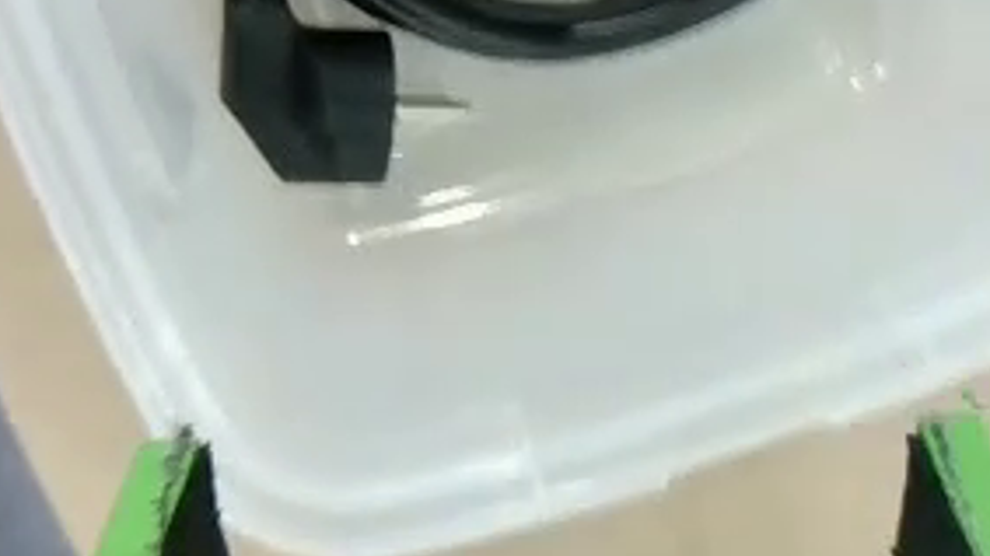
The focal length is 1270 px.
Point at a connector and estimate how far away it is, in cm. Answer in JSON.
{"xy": [309, 96], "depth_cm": 27.1}
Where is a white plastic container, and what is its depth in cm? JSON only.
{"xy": [666, 260], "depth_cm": 34.8}
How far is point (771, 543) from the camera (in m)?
0.394
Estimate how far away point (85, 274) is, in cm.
20.2
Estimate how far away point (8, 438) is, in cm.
122.5
